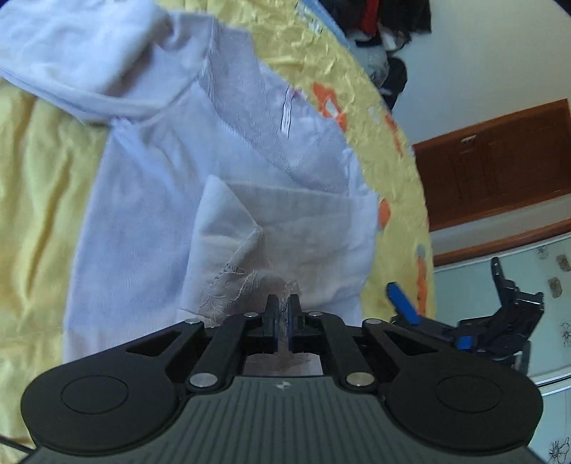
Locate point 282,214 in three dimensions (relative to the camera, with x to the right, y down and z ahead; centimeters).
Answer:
(0.0, -2.0, 23.3)

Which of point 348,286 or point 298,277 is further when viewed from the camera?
point 348,286

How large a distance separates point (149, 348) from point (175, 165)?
0.393ft

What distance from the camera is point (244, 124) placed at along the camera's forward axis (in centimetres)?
21.7

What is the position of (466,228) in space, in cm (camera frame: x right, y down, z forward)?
(182.0, -9.0, 217.9)

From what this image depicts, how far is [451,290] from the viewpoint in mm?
1264

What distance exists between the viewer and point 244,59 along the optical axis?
0.23 metres

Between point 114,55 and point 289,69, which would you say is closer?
point 114,55

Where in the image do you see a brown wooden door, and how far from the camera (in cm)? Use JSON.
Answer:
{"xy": [500, 168], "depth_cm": 171.3}

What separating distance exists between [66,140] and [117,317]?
0.10 m

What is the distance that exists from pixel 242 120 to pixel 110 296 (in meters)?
0.17

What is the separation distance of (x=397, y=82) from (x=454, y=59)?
58.2cm

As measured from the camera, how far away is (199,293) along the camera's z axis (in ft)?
0.45

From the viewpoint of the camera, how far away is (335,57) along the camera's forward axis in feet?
1.66

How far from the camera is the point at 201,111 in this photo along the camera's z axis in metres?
0.18

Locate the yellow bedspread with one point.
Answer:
(39,178)

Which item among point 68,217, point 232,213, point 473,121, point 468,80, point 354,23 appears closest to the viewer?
point 68,217

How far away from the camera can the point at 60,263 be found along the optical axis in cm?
9.9

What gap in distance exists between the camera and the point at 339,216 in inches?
11.86
